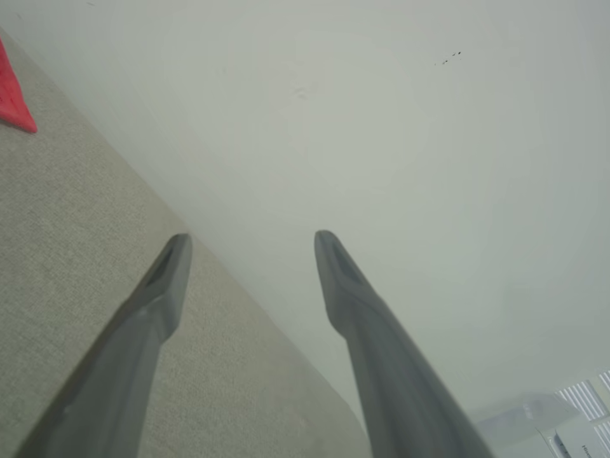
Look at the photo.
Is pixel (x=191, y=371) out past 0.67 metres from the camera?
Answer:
no
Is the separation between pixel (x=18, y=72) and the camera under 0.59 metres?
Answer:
yes
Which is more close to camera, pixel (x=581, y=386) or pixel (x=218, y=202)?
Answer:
pixel (x=218, y=202)
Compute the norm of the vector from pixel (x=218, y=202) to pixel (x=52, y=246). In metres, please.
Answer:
0.431 metres
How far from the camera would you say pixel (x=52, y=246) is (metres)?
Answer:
0.210 metres
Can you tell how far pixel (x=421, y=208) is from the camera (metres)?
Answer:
0.718 metres
